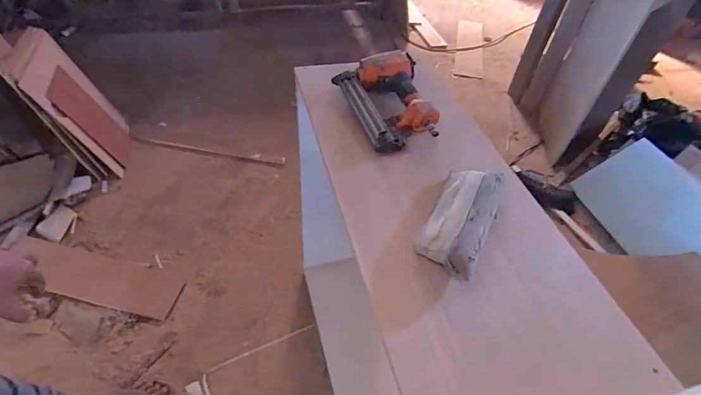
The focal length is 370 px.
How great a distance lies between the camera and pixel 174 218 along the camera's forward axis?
4.708ft

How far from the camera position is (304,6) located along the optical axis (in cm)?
245.2

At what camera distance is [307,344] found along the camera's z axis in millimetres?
1251

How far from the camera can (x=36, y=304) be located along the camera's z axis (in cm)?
114.4

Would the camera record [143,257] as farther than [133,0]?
No

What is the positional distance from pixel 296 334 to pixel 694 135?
71.28 inches

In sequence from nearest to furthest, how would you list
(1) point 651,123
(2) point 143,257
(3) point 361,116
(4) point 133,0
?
1. (3) point 361,116
2. (2) point 143,257
3. (1) point 651,123
4. (4) point 133,0

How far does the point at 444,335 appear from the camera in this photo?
469 millimetres

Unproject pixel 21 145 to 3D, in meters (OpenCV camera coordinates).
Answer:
(-1.253, -0.196, 1.426)

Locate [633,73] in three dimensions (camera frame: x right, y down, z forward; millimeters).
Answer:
(1149, -502, 1521)

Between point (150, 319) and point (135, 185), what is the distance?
0.59 metres

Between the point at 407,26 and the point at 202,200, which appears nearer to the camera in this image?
the point at 202,200

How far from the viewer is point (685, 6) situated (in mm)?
1292

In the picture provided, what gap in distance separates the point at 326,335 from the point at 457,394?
0.92 meters

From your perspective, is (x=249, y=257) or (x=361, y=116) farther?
(x=249, y=257)

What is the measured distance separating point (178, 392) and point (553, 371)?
102.6 centimetres

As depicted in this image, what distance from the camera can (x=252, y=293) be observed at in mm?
1325

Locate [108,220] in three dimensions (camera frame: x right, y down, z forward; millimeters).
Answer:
(-904, 86, 1400)

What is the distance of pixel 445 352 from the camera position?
45.5 centimetres

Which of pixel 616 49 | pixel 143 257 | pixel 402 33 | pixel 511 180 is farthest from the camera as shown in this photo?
pixel 402 33

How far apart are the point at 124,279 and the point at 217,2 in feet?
5.33

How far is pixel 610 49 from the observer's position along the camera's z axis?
1478mm

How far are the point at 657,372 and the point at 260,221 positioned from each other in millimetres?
1287
